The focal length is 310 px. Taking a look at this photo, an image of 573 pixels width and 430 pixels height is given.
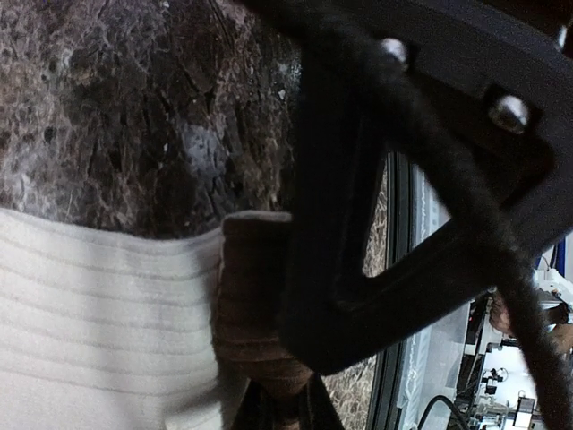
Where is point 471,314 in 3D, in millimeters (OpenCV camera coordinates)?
(483, 247, 643)

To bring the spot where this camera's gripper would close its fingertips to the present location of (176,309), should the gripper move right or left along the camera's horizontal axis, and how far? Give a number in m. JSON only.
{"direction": "left", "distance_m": 0.030}

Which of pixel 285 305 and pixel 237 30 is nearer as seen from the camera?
pixel 285 305

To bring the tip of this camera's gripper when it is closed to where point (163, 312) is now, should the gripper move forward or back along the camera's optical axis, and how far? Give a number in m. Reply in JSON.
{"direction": "back", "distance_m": 0.020}

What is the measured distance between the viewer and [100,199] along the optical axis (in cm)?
6.2

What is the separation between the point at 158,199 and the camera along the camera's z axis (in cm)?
7.3

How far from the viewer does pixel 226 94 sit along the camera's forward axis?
0.089m

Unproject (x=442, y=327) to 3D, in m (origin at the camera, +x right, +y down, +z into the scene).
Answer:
(0.194, 0.132, 0.314)

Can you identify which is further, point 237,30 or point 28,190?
point 237,30

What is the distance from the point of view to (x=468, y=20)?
33 millimetres

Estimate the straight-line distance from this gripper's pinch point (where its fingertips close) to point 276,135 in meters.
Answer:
0.083

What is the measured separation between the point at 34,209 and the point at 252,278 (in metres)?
0.055

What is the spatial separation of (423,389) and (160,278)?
317 mm

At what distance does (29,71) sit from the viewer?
0.046 meters

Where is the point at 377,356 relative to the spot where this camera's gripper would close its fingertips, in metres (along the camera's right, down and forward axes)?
(0.060, 0.035, 0.083)

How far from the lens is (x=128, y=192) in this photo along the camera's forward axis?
0.219ft

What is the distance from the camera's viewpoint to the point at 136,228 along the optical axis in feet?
0.224

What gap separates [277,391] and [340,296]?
0.036 m

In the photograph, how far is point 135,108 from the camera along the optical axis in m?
0.067

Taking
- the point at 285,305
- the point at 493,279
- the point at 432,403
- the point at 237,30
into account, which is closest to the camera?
the point at 493,279

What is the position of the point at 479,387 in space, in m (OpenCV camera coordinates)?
(2.048, 1.747, 2.343)

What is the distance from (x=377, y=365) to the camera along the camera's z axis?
0.175 meters

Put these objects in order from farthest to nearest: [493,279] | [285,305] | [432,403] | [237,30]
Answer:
[432,403] → [237,30] → [285,305] → [493,279]

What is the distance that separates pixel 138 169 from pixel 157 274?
0.086ft

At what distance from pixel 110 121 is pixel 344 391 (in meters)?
0.160
